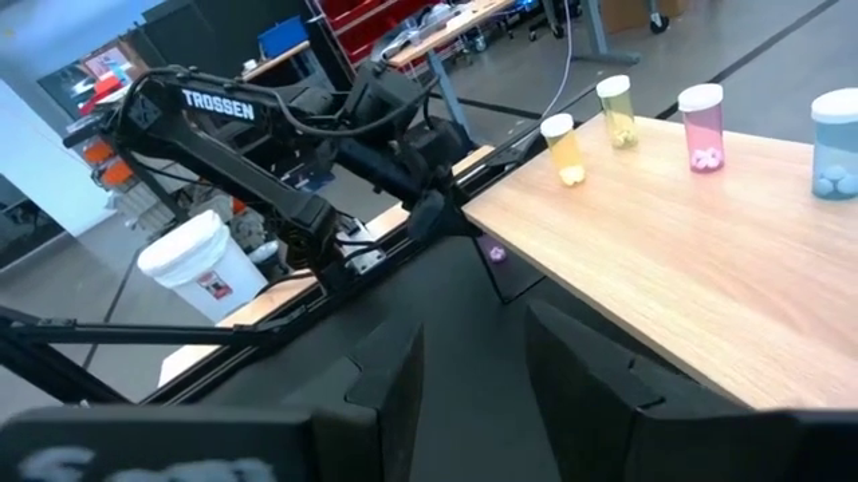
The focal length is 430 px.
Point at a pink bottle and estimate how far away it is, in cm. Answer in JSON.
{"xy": [701, 98], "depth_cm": 30.0}
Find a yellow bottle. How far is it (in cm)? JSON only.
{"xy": [558, 126], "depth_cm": 37.6}
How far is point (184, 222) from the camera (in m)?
2.398
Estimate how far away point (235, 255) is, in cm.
230.2
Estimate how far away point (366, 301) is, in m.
0.643
